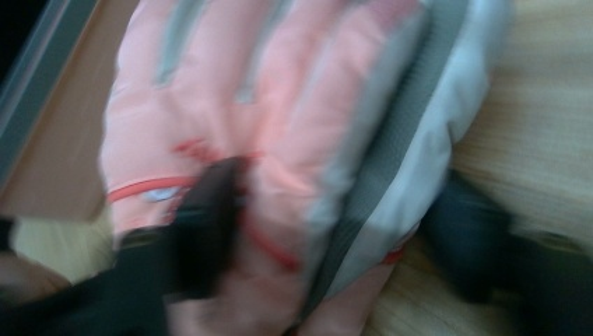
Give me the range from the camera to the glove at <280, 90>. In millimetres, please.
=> The camera is 84 mm from the glove at <280, 90>.
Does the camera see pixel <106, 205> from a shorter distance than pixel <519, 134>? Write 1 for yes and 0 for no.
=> 0
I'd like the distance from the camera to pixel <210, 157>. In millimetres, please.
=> About 88 mm.
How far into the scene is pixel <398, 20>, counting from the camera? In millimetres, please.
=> Its depth is about 78 mm.
